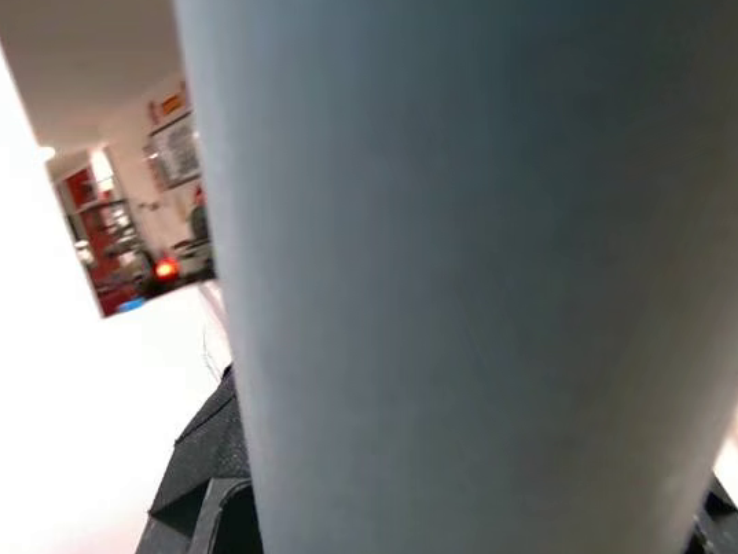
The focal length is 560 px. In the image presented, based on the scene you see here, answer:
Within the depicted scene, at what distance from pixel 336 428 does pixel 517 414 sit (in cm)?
2.0

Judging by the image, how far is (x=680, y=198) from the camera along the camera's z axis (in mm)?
55

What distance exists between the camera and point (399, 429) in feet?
0.204

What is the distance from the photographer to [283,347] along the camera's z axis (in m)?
0.062

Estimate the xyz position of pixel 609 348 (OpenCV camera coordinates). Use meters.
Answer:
(0.025, 0.007, 0.058)

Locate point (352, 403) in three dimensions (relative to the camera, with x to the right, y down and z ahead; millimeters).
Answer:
(-2, 14, 61)

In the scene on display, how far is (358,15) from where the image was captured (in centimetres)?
5.1

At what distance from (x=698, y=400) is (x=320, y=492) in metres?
0.044

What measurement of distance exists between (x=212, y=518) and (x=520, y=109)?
61 millimetres

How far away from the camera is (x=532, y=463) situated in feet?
0.208

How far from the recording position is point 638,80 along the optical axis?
5.1 cm

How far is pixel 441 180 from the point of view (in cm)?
5.3

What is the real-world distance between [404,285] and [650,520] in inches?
1.69

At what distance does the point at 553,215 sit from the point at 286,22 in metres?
0.032

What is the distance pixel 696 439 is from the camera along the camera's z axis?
2.62 inches

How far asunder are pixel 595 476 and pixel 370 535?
0.086 feet

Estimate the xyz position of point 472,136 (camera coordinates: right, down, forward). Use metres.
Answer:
(0.010, -0.013, 0.051)

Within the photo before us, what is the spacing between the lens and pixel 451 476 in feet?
0.209
